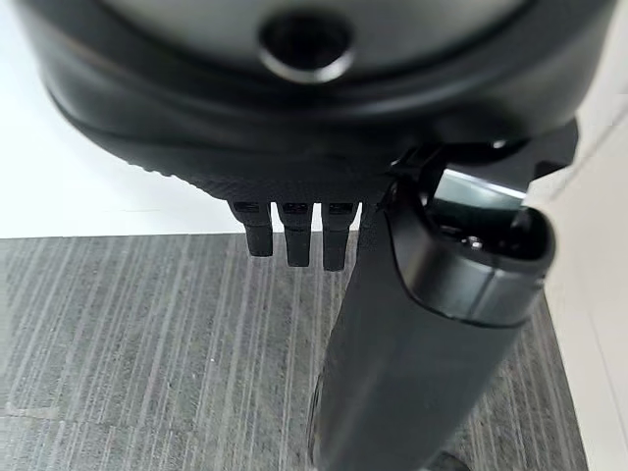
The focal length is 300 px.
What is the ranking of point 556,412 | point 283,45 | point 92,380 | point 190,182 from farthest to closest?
point 92,380
point 556,412
point 190,182
point 283,45

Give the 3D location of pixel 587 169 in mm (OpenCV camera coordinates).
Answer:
(378, -113, 431)

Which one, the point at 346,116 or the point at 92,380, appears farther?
the point at 92,380

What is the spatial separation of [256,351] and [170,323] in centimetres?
19.5

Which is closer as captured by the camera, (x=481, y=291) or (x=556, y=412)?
(x=481, y=291)

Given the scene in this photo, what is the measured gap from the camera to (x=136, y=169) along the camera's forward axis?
55.6 centimetres

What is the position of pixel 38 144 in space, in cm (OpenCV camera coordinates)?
(-50.3, -17.8, 51.5)

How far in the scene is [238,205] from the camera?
10.4 centimetres

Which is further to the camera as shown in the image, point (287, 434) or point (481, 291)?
point (287, 434)

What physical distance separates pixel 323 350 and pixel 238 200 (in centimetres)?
48.9

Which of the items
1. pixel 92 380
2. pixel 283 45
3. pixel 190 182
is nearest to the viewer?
pixel 283 45

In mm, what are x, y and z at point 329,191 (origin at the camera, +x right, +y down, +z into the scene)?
(0, -15, 80)

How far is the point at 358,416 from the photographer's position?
0.079 meters

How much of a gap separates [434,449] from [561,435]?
0.554 m

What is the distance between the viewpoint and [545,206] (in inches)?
20.94

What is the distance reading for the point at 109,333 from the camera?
61.0 cm

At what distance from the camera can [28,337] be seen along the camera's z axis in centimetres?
63.5

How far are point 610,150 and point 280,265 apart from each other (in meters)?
0.553

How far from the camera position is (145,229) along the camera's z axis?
27.64 inches

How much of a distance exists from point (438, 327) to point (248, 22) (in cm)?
6.2

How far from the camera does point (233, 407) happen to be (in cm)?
51.9

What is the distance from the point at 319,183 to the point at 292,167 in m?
0.013

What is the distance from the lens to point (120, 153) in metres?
0.062
